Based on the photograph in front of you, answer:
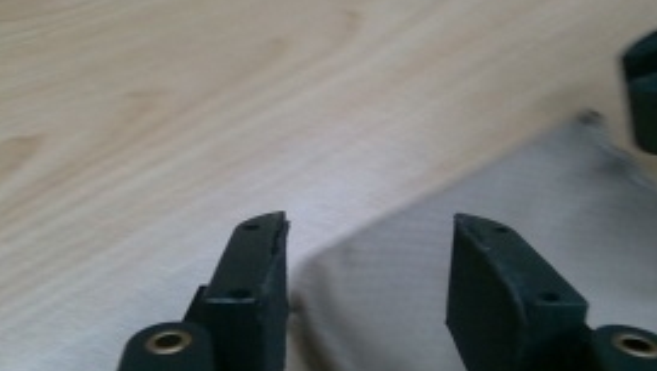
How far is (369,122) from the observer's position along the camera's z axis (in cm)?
16.9

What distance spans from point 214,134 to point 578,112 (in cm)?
12.7

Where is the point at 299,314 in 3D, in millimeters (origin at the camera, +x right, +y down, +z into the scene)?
(-7, 32, 128)

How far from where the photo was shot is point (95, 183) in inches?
5.49

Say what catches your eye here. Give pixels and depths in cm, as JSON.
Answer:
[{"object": "cloth", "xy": [619, 267], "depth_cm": 15.3}]

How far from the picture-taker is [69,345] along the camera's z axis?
114 millimetres

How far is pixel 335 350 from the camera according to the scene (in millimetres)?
124

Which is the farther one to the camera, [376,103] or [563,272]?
[376,103]

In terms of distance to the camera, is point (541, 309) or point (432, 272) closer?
point (541, 309)

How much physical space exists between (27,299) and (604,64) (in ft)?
0.693

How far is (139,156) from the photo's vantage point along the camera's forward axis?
14.7 cm

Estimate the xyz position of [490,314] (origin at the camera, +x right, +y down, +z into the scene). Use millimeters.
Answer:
(25, 20, 81)

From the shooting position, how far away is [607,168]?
176 millimetres

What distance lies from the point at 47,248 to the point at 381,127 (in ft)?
0.333

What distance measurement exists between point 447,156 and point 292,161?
49mm

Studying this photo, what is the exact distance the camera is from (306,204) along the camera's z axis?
0.483 feet

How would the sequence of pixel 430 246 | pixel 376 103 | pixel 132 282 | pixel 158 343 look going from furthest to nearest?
pixel 376 103
pixel 430 246
pixel 132 282
pixel 158 343

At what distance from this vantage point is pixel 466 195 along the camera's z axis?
0.159 meters
